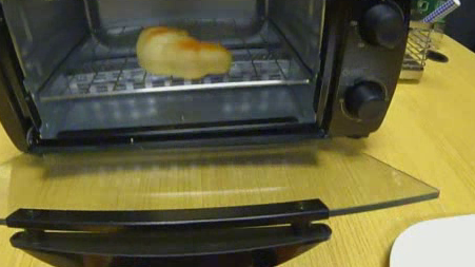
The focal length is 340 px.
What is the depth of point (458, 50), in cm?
45.5
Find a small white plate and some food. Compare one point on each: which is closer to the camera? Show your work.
Small white plate: at (460, 263), depth ≈ 16.3 cm
Food: at (175, 55), depth ≈ 25.6 cm
Depths: 16.3 < 25.6
Closer to the camera: small white plate
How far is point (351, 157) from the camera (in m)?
0.268
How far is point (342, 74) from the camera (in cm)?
22.6
